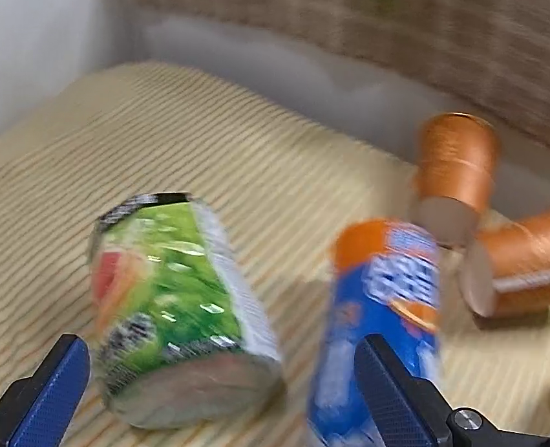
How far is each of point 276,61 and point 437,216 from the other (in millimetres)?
255

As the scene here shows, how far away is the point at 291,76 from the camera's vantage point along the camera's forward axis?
42.1 cm

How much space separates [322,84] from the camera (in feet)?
1.326

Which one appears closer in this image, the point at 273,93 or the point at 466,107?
the point at 466,107

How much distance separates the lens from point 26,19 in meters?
0.375

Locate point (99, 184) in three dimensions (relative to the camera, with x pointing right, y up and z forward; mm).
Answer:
(-147, 34, 313)

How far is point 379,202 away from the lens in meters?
0.316

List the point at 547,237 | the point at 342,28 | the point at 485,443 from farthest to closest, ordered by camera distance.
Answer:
the point at 342,28, the point at 547,237, the point at 485,443

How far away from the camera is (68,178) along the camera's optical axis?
0.316 meters

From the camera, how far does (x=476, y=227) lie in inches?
10.15

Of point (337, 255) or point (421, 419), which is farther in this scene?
point (337, 255)

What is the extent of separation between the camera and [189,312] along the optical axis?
147 millimetres

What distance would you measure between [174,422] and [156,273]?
0.269 ft

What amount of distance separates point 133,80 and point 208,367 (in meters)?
0.396

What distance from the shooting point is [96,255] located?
0.611 feet

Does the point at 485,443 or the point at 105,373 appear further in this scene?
the point at 105,373

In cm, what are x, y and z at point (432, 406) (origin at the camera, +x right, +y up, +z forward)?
(3.9, -4.3, 8.4)

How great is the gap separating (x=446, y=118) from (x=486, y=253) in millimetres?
122

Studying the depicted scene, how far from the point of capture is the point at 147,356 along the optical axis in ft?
0.453

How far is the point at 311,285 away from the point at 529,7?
0.276m

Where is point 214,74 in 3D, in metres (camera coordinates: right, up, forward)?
(-0.073, 0.191, 0.480)

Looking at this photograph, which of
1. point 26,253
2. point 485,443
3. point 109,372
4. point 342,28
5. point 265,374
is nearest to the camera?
point 485,443

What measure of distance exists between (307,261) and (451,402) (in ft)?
0.446
